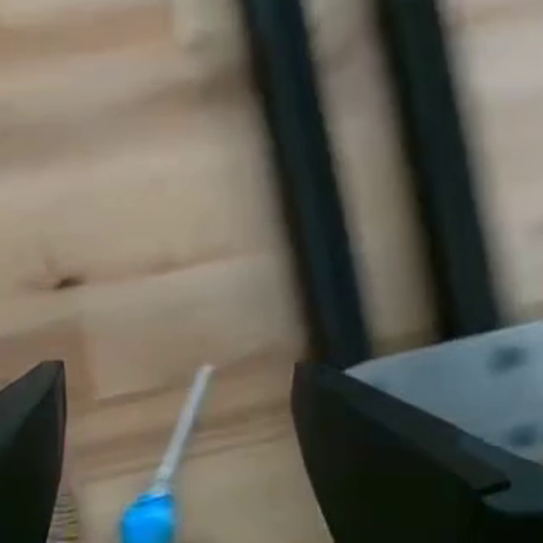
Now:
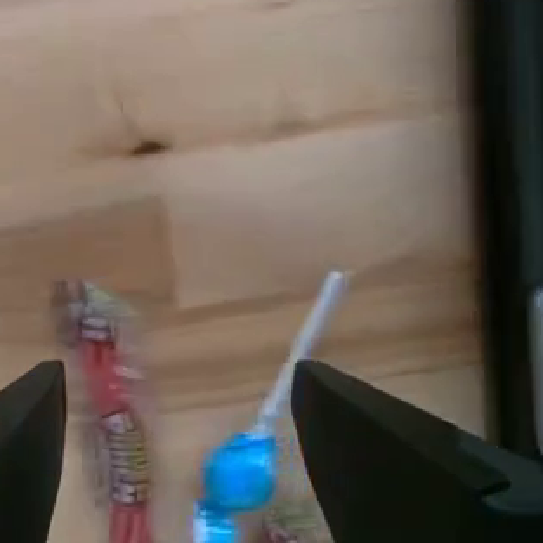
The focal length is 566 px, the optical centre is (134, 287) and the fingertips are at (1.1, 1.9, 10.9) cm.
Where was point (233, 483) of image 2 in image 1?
[140, 533]
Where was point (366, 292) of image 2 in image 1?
[229, 380]
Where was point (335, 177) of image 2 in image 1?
[200, 299]
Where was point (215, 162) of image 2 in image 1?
[115, 292]
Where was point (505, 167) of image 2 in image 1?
[311, 288]
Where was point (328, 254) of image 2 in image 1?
[199, 353]
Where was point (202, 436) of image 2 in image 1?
[116, 498]
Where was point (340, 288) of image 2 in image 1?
[209, 378]
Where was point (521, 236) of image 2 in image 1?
[327, 336]
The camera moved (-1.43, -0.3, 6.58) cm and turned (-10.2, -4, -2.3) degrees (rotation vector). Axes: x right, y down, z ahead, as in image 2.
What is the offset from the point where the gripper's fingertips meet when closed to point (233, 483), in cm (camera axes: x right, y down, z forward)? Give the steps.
Match in image 1: (140, 533)
Lens distortion: small
Without the rotation = (140, 533) rotated by (10.2, 4, 2.3) degrees = (171, 422)
Shift in x = 171 − 233 = -62 px
Pixels from centre = 171 − 134 = 37 px
Depth = (focal length × move right − pixels from centre × move ahead) / shift = (566 × (-1.43) − 37 × 6.58) / (-62) = (-809.38 − 243.46) / (-62) = -1052.84 / (-62) = 17.0 cm
Right of the camera = (x − centre x) × depth / focal length = (233 − 134) × 17.0 / 566 = 3.0 cm
Down from the camera = (y − centre y) × depth / focal length = (483 − 287) × 17.0 / 566 = 5.9 cm
From the fingertips = (right, down, depth) − fingertips = (3.0, 5.9, 17.0) − (1.1, 1.9, 10.9) = (1.9, 4.0, 6.1) cm
Is that point where the fingertips would close? no
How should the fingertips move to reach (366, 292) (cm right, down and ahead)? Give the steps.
Match in image 1: (229, 380)
Lens distortion: small
Without the rotation = (229, 380) rotated by (10.2, 4, 2.3) degrees = (267, 284)
Shift in x = 267 − 366 = -99 px
Pixels from centre = 267 − 134 = 133 px
Depth = (focal length × move right − pixels from centre × move ahead) / shift = (566 × (-1.43) − 133 × 6.58) / (-99) = (-809.38 − 875.14) / (-99) = -1684.52 / (-99) = 17.0 cm
Right of the camera = (x − centre x) × depth / focal length = (366 − 134) × 17.0 / 566 = 7.0 cm
Down from the camera = (y − centre y) × depth / focal length = (292 − 287) × 17.0 / 566 = 0.2 cm
From the fingertips = (right, down, depth) − fingertips = (7.0, 0.2, 17.0) − (1.1, 1.9, 10.9) = (5.9, -1.7, 6.1) cm
Is that point where the fingertips would close? no
